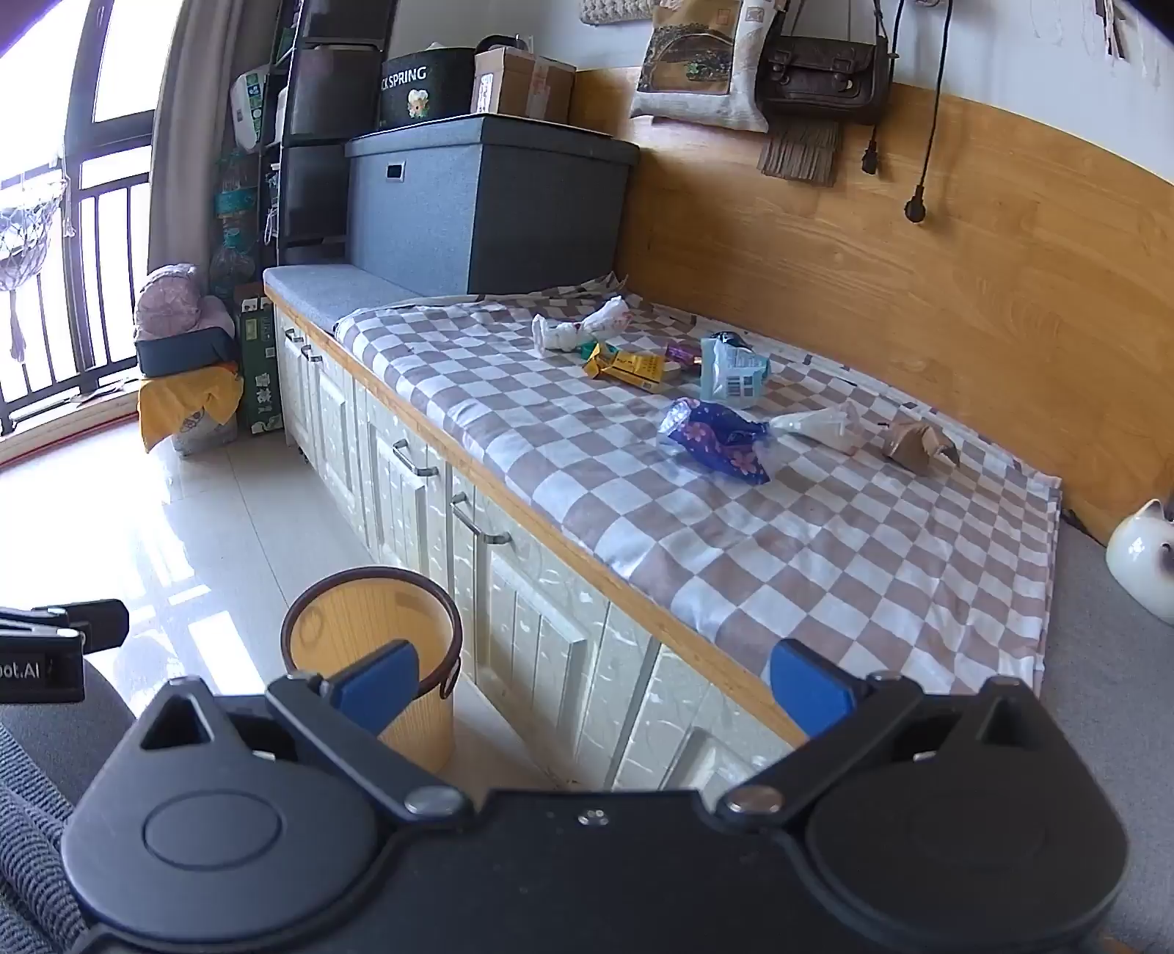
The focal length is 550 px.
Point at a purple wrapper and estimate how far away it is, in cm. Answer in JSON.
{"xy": [716, 441], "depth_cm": 49.7}
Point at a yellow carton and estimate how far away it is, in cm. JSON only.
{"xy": [632, 369], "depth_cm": 66.5}
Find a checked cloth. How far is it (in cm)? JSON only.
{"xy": [844, 558], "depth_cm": 42.8}
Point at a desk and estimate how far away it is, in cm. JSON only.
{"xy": [514, 470], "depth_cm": 48.7}
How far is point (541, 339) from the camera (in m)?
0.747
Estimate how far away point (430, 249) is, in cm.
93.5
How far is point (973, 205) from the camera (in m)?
0.563
